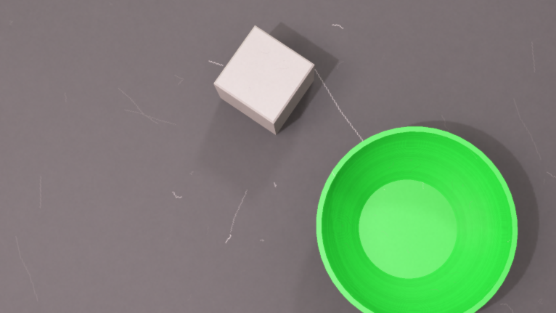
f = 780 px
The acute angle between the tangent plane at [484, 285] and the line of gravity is 22°.
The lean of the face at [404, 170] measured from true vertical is 42°.
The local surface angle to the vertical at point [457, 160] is 31°.
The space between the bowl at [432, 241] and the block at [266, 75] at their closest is 2 in.
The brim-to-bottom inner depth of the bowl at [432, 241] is 2 in.
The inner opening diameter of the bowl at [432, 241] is 5 in.
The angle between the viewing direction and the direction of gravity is 8°.
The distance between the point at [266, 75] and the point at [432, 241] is 7 in.
